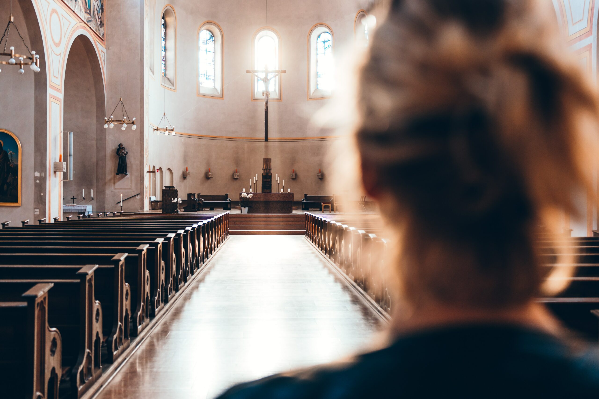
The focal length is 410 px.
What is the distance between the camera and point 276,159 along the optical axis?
20.5m

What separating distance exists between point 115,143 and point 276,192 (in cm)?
764

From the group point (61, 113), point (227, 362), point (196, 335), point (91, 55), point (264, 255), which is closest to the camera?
point (227, 362)

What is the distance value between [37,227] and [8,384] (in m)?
4.69

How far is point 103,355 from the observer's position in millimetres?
3242

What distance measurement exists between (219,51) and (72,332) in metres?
18.9

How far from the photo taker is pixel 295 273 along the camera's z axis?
679cm

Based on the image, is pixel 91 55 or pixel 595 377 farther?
pixel 91 55

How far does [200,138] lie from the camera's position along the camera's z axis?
1920 centimetres

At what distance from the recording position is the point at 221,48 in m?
19.8

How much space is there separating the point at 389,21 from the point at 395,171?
19 centimetres

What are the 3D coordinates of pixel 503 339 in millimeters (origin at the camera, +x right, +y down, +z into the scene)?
(222, 153, 450)

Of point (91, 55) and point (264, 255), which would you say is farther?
point (91, 55)

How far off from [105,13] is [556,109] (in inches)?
635

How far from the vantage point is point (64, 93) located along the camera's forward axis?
44.2 feet

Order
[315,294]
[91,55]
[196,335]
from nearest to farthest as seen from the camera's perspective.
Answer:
[196,335], [315,294], [91,55]

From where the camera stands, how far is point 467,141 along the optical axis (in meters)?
0.46

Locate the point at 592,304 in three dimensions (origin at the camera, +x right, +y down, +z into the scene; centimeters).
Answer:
(161, 58, 227)

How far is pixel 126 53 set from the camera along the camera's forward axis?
1403cm

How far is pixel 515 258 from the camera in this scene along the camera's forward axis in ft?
1.61

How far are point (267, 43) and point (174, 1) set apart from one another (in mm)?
4721

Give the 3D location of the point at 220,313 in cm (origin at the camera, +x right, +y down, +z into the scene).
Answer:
(-86, 125, 453)

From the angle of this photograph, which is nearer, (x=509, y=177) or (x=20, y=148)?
(x=509, y=177)
